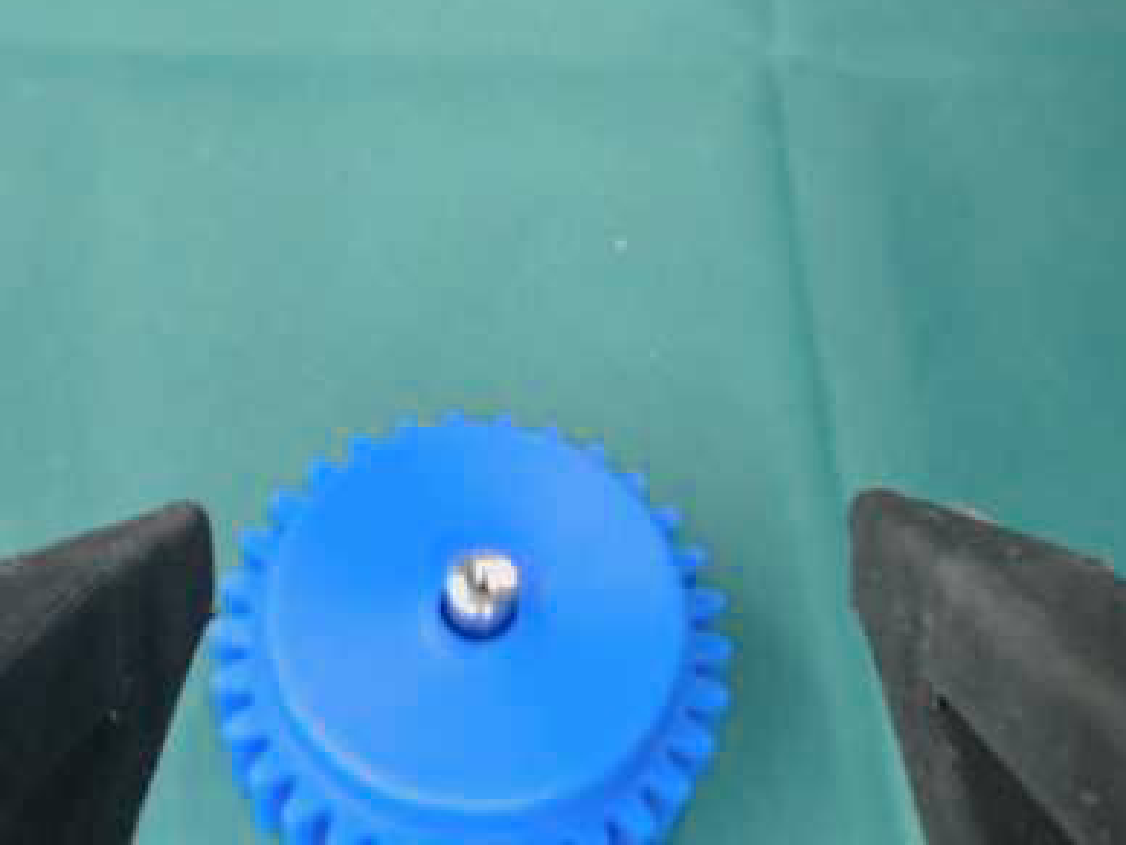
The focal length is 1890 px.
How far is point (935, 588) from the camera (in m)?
0.142
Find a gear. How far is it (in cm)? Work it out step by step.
Pixel: (471, 657)
Edges: (218, 708), (727, 640)
Size in pixels = √((727 − 218)² + (708 − 640)²) = 514 px
Physical size ≈ 8.9 cm
Depth = focal length × physical size / size in pixels = 1890 × 8.9 / 514 = 32.7 cm
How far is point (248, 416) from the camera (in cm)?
37.2
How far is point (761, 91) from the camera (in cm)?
42.0
